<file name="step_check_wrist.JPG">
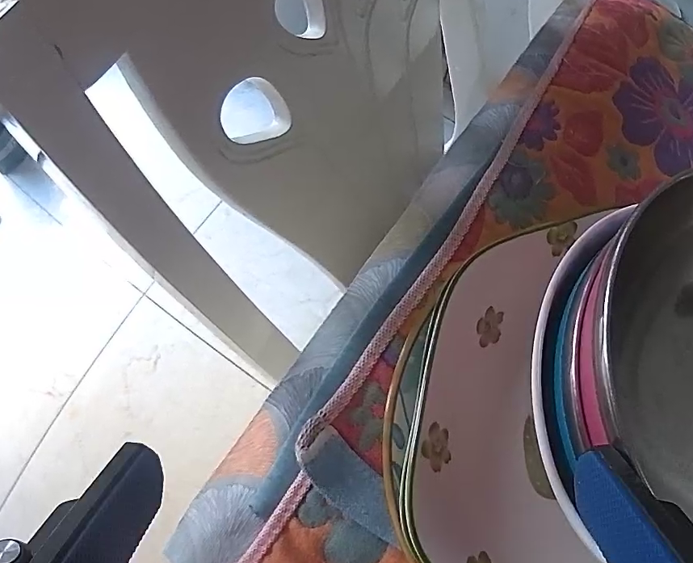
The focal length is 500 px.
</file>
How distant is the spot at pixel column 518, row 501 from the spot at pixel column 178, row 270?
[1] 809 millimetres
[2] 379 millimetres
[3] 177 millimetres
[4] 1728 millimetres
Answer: 3
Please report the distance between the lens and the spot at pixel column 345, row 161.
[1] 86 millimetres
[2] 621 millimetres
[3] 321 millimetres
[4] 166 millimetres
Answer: 3
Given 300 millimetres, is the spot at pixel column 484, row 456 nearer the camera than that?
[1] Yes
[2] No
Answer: 1
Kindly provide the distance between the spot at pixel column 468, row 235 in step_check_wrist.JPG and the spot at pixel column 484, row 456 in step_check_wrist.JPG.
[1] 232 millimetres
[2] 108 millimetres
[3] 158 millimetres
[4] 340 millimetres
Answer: 2
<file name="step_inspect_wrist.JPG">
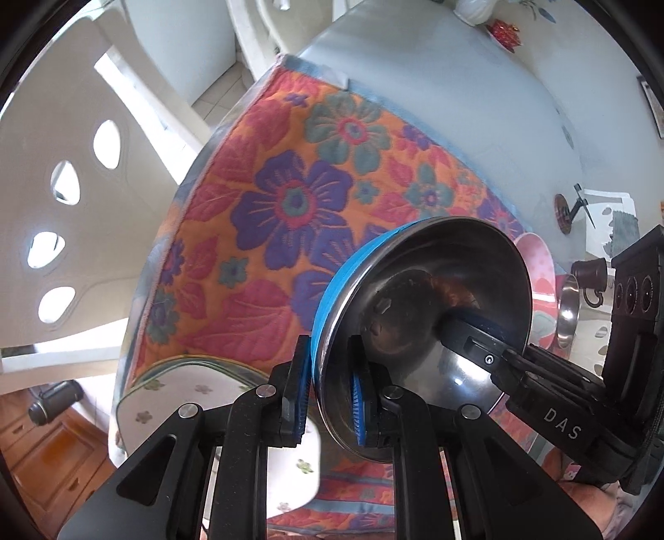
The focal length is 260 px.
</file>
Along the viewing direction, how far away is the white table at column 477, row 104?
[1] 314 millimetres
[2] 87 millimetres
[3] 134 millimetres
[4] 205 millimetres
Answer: 1
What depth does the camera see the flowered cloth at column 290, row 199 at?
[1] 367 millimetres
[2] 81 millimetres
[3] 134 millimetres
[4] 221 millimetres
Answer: 4
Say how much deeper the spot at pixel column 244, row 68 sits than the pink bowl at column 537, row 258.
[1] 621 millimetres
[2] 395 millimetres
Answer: 1
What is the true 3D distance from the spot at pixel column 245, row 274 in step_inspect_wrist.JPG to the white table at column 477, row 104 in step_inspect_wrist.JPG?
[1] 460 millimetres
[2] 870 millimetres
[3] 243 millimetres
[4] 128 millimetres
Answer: 1
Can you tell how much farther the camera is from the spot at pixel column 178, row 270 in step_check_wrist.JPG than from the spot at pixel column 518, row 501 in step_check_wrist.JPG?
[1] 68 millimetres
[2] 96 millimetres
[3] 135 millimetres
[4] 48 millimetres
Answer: 4
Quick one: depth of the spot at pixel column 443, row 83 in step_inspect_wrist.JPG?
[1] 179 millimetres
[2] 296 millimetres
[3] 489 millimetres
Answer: 2
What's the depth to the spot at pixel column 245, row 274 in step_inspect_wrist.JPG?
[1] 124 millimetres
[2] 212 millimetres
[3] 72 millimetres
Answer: 2
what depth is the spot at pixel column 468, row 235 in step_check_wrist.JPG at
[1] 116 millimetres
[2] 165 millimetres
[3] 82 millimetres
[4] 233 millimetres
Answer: 4
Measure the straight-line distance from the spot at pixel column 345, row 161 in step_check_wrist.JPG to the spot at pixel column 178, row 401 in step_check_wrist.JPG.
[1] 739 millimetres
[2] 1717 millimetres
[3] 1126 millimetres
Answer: 1
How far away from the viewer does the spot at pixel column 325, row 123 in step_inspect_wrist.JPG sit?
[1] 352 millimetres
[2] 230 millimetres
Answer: 2
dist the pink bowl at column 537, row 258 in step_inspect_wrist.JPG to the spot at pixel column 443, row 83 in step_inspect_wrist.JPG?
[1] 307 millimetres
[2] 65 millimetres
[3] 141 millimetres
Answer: 1
